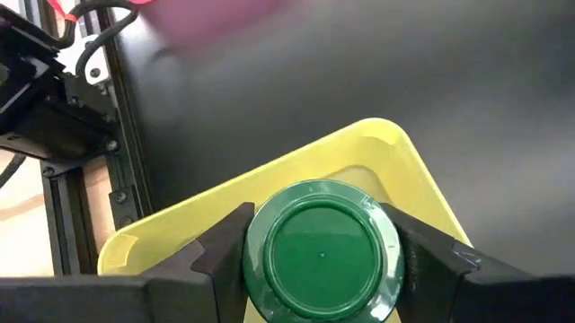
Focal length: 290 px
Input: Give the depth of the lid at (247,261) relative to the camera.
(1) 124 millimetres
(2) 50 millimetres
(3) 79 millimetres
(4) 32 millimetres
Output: 3
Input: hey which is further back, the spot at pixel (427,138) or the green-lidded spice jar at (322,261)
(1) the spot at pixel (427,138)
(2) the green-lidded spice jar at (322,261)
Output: 1
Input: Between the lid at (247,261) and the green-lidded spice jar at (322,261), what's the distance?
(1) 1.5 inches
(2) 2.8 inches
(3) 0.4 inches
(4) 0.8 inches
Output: 4
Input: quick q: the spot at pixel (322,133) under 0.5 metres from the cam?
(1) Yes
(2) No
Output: 1
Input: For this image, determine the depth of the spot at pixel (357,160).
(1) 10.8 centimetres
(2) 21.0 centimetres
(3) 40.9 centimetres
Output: 2
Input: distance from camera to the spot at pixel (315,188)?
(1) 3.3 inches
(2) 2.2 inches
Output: 1
